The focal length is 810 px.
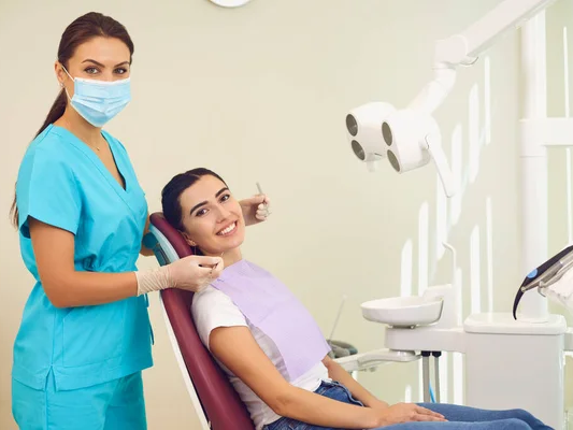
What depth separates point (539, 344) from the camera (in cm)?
204

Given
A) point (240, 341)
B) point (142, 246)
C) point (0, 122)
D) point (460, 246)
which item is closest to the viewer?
point (240, 341)

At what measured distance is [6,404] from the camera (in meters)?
2.67

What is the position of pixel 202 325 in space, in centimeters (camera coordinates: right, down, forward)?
(-17, 22, 161)

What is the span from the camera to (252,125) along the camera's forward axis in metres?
2.93

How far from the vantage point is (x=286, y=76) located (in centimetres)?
295

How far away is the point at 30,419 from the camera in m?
1.62

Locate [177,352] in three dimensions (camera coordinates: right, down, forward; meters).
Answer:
(-0.21, 0.27, 1.57)

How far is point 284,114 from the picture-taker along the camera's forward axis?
9.70 feet

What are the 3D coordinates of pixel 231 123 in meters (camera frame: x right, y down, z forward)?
(-0.20, -0.33, 2.90)

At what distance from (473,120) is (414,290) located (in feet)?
2.29

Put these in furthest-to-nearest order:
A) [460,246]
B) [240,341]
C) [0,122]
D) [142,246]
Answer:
[460,246], [0,122], [142,246], [240,341]

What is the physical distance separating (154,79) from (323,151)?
0.67 meters

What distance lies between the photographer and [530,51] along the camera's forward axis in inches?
82.3

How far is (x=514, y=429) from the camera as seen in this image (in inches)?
55.5

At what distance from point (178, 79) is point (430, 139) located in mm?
1255

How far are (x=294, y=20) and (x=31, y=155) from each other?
1.57 metres

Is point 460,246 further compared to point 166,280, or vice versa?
point 460,246

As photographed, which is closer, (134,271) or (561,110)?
(134,271)

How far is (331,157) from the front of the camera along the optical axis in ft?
9.87

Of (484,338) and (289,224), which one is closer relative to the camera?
(484,338)

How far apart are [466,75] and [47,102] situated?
1575mm

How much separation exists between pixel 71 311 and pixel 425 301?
0.99 m
